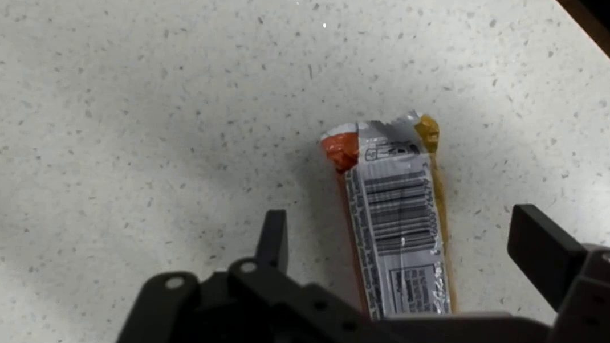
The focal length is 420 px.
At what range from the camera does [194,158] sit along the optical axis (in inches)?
7.79

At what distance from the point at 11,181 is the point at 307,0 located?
17.1cm

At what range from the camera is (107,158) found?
20.4 cm

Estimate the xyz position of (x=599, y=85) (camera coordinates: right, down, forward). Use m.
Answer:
(0.121, -0.035, 0.167)

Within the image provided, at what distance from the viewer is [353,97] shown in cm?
18.2

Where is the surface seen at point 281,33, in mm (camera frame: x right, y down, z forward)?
(-10, -60, 183)

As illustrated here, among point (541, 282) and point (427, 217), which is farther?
point (427, 217)

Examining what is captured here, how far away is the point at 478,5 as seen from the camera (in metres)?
0.169

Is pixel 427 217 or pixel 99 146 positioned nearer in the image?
pixel 427 217

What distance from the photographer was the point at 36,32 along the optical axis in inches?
7.84

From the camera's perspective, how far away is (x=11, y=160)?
0.696 feet

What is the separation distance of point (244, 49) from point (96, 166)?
9.3 centimetres

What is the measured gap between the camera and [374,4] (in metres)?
0.175

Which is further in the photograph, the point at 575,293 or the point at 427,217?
the point at 427,217

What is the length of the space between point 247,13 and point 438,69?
86mm

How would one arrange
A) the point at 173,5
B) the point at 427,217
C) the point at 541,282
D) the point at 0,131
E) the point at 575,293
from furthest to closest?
the point at 0,131 → the point at 173,5 → the point at 427,217 → the point at 541,282 → the point at 575,293

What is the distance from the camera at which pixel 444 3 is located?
171mm

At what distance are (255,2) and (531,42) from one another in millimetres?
117

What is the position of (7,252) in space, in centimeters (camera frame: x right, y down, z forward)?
(-15.4, 4.2, 22.1)

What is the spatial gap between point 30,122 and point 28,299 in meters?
0.093

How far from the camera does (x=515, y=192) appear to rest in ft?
0.585

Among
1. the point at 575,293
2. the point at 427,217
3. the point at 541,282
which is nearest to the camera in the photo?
the point at 575,293

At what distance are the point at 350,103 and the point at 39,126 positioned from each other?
15.0cm
